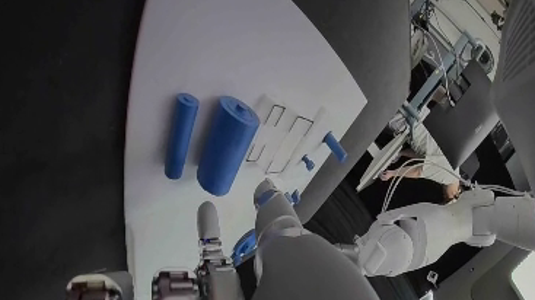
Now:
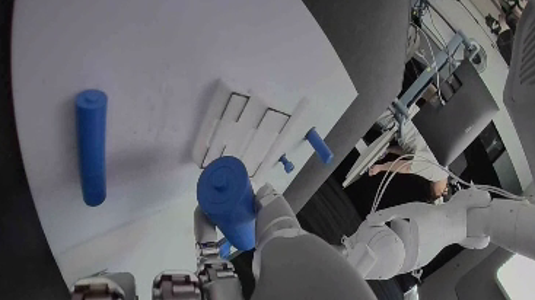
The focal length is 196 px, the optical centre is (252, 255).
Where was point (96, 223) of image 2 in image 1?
[164, 198]
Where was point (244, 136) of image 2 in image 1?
[278, 137]
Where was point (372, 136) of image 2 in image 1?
[384, 139]
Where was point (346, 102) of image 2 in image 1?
[357, 109]
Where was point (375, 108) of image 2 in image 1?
[384, 113]
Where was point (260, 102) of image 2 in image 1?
[292, 112]
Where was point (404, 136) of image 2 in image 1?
[416, 139]
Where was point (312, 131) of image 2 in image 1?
[329, 135]
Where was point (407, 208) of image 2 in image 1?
[415, 208]
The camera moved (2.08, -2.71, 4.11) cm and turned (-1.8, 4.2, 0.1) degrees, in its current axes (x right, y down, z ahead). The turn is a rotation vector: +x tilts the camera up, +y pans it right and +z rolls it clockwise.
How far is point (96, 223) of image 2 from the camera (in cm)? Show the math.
In image 1: (164, 198)
Lens distortion: too large to triangulate
Estimated depth ≈ 11.4 cm
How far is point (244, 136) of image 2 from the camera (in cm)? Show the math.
In image 1: (278, 137)
Lens distortion: too large to triangulate
Estimated depth ≈ 14.5 cm
